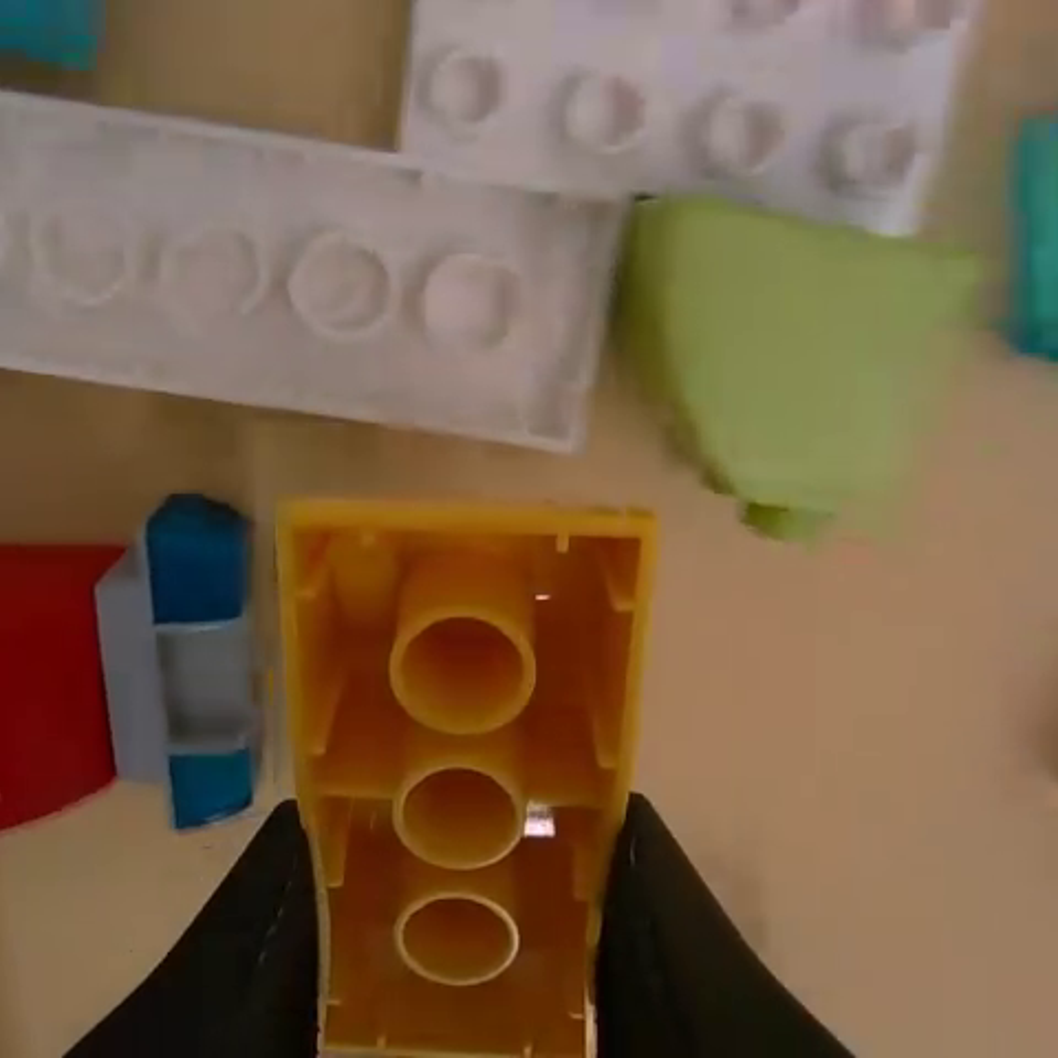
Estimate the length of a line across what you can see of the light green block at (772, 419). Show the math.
Physical span ≈ 3.4 cm
Edge pixels: (751, 525), (813, 223)
Span in pixels = sqrt((813 - 751)^2 + (525 - 223)^2) = 308 px
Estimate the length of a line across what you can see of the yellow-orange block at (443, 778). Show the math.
Physical span ≈ 3.2 cm
Edge pixels: (296, 778), (631, 778)
Span in pixels = 631 - 296 = 335 px
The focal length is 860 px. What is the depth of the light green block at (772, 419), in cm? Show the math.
Distance from the camera = focal length * physical span / span in pixels = 860 * 3.4 / 308 = 9.5 cm
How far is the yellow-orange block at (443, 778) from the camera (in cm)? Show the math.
Distance from the camera = focal length * physical span / span in pixels = 860 * 3.2 / 335 = 8.2 cm
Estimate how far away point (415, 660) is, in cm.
8.3
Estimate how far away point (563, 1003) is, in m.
0.092
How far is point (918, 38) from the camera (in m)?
0.099
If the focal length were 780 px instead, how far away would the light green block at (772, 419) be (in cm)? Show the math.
Distance from the camera = focal length * physical span / span in pixels = 780 * 3.4 / 308 = 8.6 cm
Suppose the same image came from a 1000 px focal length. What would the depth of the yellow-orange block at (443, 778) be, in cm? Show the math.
Distance from the camera = focal length * physical span / span in pixels = 1000 * 3.2 / 335 = 9.6 cm
